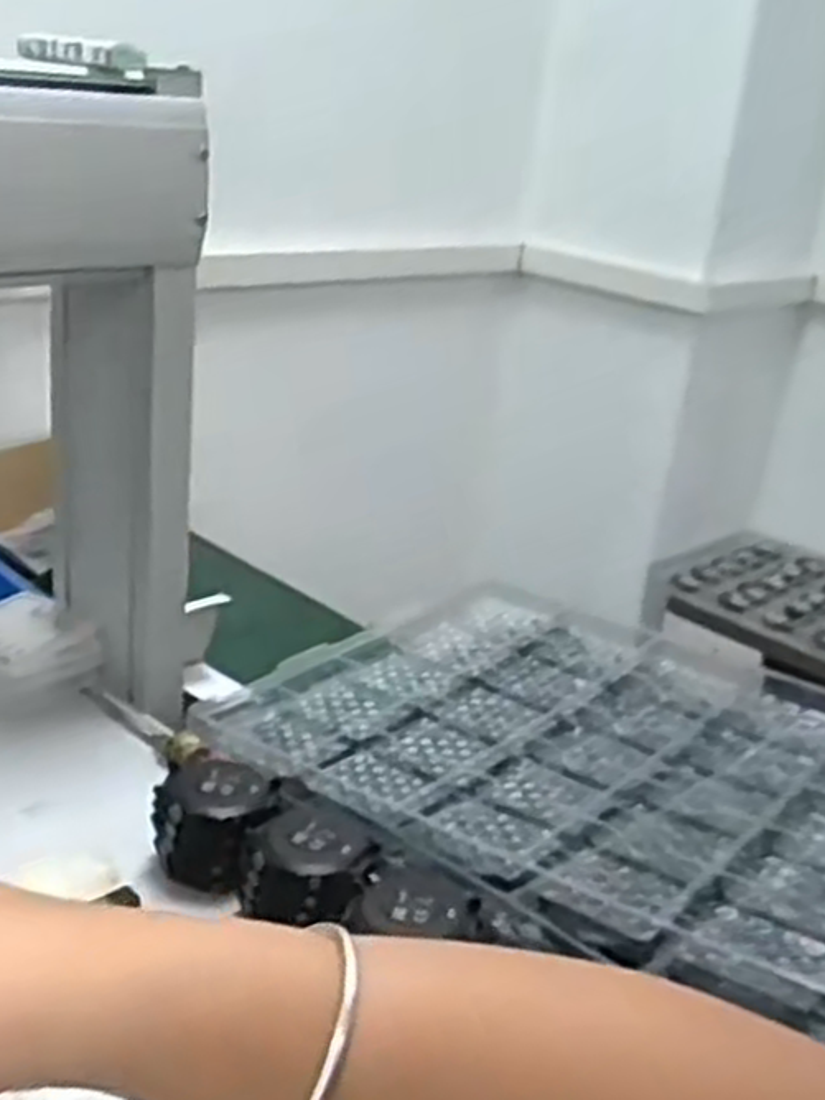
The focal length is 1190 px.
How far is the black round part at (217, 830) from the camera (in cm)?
55.4
